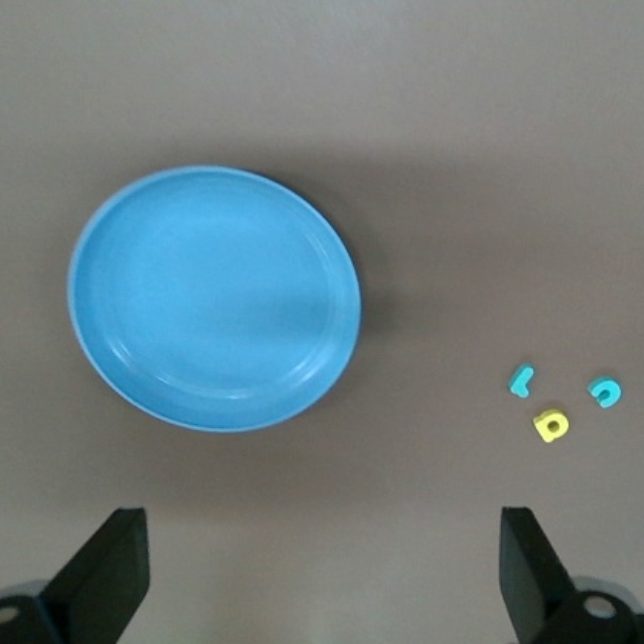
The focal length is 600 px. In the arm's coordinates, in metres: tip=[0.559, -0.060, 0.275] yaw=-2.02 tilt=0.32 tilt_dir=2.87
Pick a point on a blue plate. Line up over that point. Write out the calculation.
Blue plate: pixel (213, 287)
Where the gripper would land: (324, 236)
Gap right in the image ~ -0.082 m
Gap up in the image ~ -0.040 m
Image right, in the arm's axes = (cos(yaw), sin(yaw)) = (cos(-2.02), sin(-2.02)) = (-0.434, -0.901)
Image up, in the arm's axes = (-sin(yaw), cos(yaw)) = (0.901, -0.434)
Move = gap right * image right + gap up * image up = -0.082 * (-0.434, -0.901) + (-0.040) * (0.901, -0.434) = (0.000, 0.091) m
New position = tip + move = (0.559, -0.060) + (0.000, 0.091) = (0.559, 0.031) m
Distance to move = sqrt(0.000**2 + 0.091**2) = 0.091 m
Lined up to begin with (within 0.02 m)? 0.091 >= 0.02, so no
